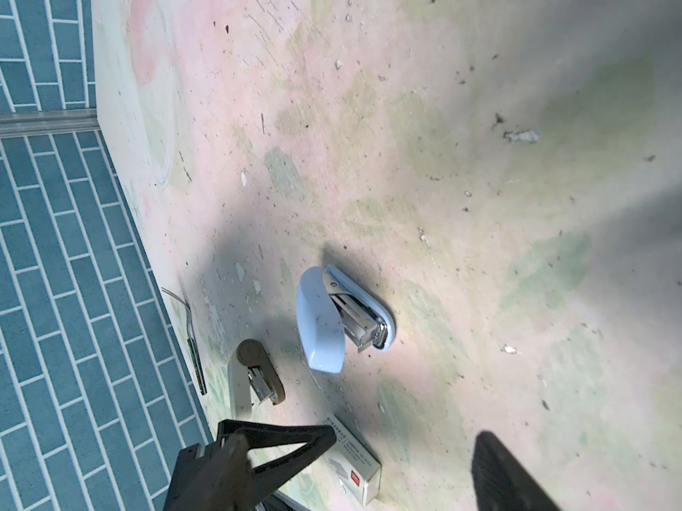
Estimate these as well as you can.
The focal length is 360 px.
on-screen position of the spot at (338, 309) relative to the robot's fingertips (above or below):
above
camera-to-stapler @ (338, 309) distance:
205 mm
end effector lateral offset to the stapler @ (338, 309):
7 mm to the left
